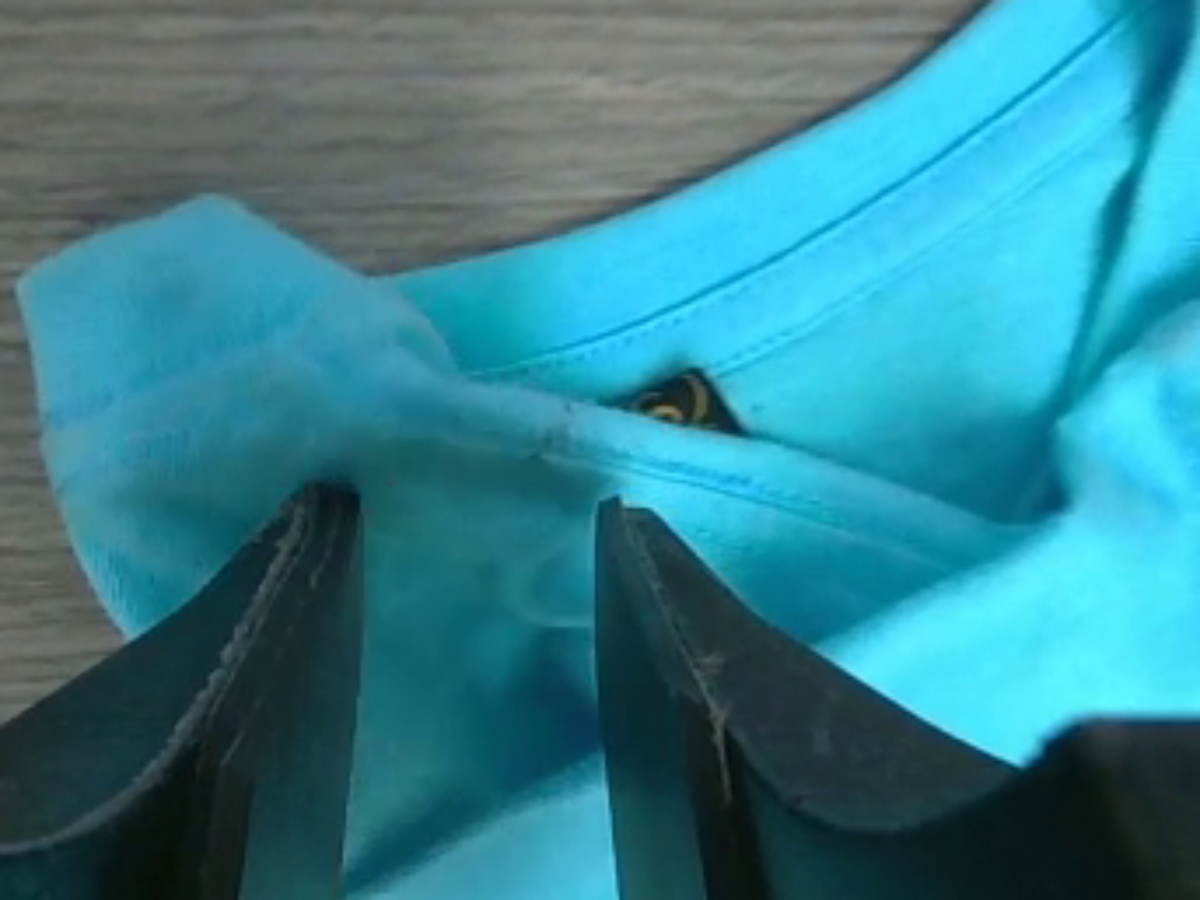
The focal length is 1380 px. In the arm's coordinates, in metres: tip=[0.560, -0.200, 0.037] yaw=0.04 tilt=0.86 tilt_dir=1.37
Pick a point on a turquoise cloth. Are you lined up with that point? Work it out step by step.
Turquoise cloth: at (1142, 348)
Going straight down, the gripper lands at: (471, 521)
Error right in the image ≈ 0.090 m
Error up in the image ≈ 0.018 m
Image right, in the arm's axes = (cos(yaw), sin(yaw)) = (cos(0.04), sin(0.04)) = (0.999, 0.040)
Image up, in the arm's axes = (-sin(yaw), cos(yaw)) = (-0.040, 0.999)
Move = error right · image right + error up · image up = 0.090 · (0.999, 0.040) + 0.018 · (-0.040, 0.999) = (0.089, 0.022) m
New position = tip + move = (0.560, -0.200) + (0.089, 0.022) = (0.649, -0.178) m
Length of the move = √(0.089² + 0.022²) = 0.092 m
Lined up (within 0.02 m)? 0.092 ≥ 0.02, so no
